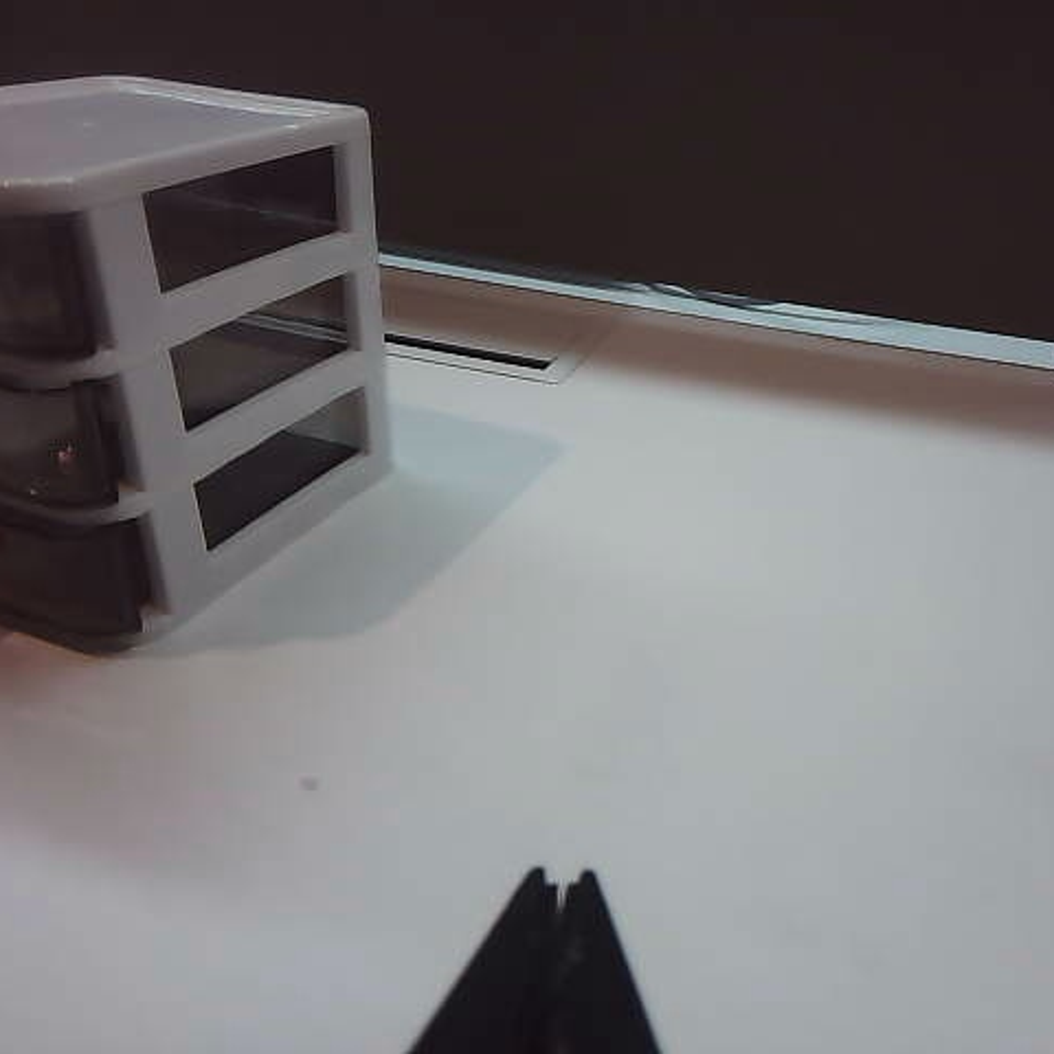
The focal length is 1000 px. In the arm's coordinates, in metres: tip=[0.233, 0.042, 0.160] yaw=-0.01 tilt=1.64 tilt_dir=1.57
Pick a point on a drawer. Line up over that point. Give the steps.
Drawer: at (152, 352)
Where the gripper would land: below the image
Gap right in the image ≈ -0.152 m
Gap up in the image ≈ 0.234 m
Image right, in the arm's axes = (cos(yaw), sin(yaw)) = (cos(-0.01), sin(-0.01)) = (1.000, -0.010)
Image up, in the arm's axes = (-sin(yaw), cos(yaw)) = (0.010, 1.000)
Move = gap right × image right + gap up × image up = -0.152 × (1.000, -0.010) + 0.234 × (0.010, 1.000) = (-0.150, 0.236) m
New position = tip + move = (0.233, 0.042) + (-0.150, 0.236) = (0.083, 0.278) m
Length of the move = √((-0.150)² + 0.236²) = 0.280 m
Lined up already (within 0.02 m)? 0.280 ≥ 0.02, so no
